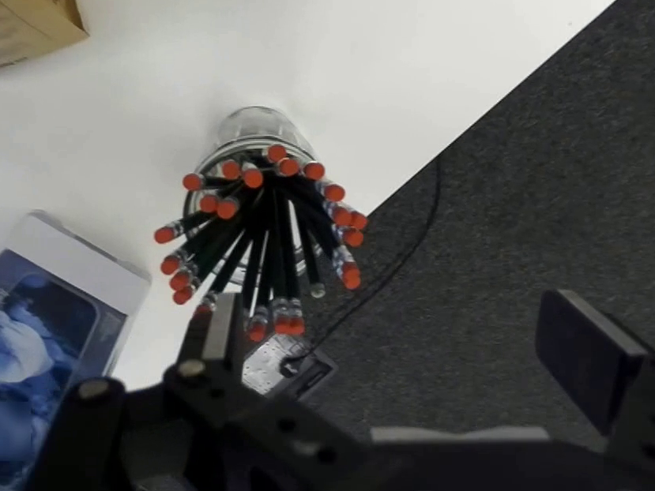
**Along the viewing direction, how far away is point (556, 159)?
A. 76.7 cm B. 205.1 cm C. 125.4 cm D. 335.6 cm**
C

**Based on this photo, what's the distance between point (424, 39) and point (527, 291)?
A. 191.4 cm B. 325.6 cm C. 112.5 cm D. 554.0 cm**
C

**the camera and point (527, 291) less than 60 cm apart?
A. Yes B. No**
B

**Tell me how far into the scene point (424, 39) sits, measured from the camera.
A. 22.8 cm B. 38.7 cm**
B

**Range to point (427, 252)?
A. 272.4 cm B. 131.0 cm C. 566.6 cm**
B

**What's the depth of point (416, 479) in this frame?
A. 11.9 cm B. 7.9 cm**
B

